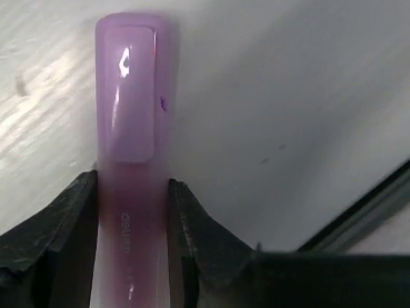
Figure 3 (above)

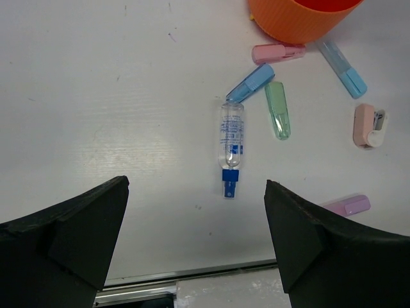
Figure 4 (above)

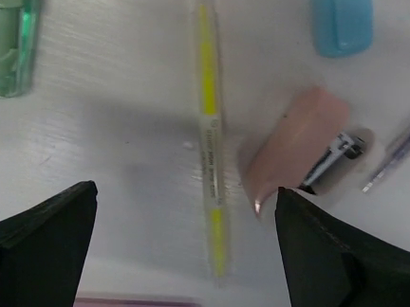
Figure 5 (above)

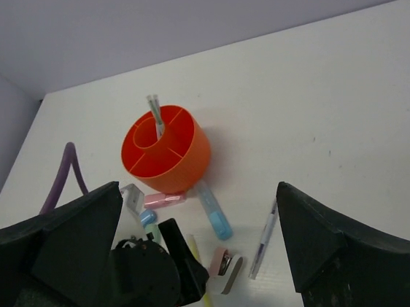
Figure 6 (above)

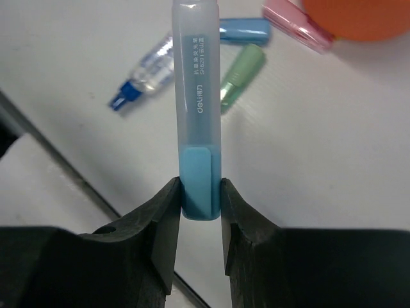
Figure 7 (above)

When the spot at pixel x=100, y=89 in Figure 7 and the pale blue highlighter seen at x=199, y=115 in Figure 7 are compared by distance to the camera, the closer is the pale blue highlighter seen at x=199, y=115 in Figure 7.
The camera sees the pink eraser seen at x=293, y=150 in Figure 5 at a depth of 15.9 cm.
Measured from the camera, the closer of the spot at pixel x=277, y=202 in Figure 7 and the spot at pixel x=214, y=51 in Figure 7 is the spot at pixel x=214, y=51 in Figure 7.
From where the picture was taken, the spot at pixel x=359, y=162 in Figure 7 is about 26.6 cm away.
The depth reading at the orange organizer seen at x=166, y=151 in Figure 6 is 48.0 cm.
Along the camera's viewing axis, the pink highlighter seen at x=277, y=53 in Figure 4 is 37.2 cm out.
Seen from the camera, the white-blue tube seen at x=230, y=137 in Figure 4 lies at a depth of 33.6 cm.
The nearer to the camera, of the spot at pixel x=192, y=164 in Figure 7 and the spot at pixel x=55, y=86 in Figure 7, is the spot at pixel x=192, y=164 in Figure 7.
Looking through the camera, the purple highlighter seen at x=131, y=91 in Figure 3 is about 13.1 cm away.
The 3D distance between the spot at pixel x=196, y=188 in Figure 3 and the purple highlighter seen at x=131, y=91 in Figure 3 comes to 4.4 cm.
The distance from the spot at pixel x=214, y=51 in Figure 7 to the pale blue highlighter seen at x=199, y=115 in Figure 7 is 3.2 cm.
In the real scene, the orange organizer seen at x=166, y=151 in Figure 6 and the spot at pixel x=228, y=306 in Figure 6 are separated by 25.4 cm, point to point.
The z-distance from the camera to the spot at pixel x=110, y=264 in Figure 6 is 21.2 cm.
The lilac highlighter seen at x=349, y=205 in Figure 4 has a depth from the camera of 36.7 cm.
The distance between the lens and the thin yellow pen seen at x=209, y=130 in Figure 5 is 17.2 cm.
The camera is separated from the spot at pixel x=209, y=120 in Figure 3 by 15.2 cm.
